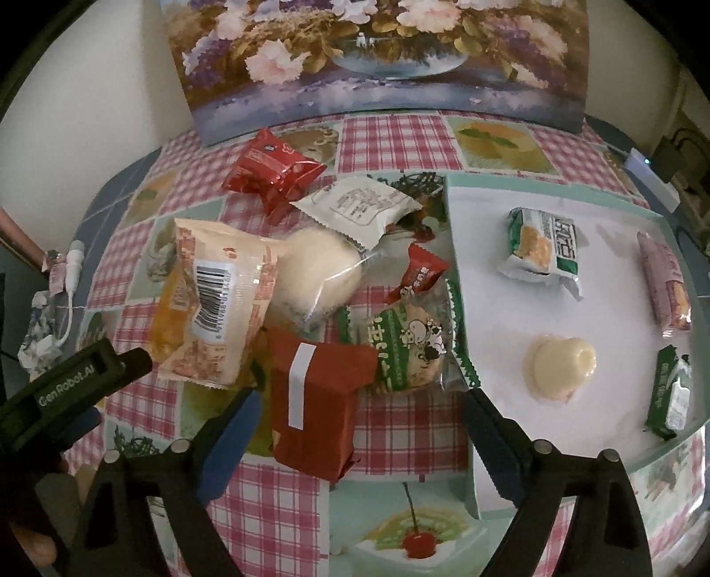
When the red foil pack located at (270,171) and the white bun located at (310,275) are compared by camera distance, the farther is the red foil pack.
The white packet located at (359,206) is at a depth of 16.9 centimetres.
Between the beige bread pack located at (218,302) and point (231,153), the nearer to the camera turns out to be the beige bread pack located at (218,302).
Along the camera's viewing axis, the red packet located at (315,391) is 12.1 centimetres out.
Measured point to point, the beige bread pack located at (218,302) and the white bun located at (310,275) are 5.5 centimetres apart.
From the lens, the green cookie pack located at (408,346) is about 13.5 centimetres away.
